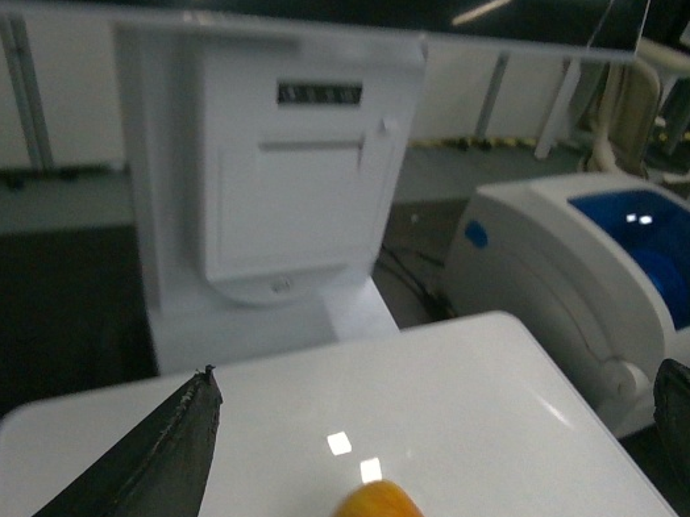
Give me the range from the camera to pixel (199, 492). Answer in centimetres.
I'd say 9 cm.
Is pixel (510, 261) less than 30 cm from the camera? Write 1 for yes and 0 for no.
0
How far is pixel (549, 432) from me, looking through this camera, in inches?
Looks like 14 in.
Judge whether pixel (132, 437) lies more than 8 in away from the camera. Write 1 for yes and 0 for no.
0
